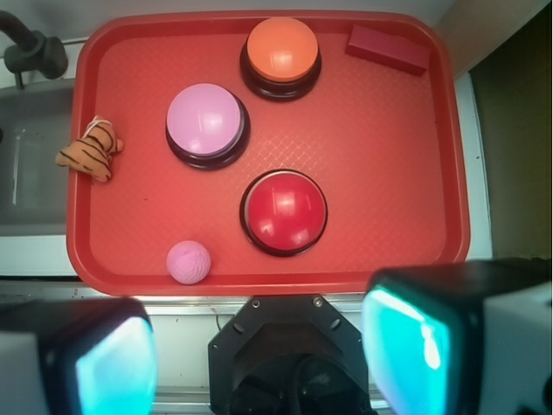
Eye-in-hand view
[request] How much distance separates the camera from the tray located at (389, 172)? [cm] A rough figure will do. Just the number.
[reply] 30
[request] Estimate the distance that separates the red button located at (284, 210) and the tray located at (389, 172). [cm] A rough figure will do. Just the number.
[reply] 13
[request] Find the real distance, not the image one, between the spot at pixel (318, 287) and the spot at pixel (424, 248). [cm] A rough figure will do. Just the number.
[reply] 12
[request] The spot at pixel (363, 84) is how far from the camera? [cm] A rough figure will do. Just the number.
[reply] 31
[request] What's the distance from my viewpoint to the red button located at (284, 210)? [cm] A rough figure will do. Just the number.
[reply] 26
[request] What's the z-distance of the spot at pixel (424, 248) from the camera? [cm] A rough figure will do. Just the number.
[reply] 29
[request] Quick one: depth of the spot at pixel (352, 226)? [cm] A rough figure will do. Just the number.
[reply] 29
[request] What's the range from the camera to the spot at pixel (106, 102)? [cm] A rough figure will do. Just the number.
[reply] 30
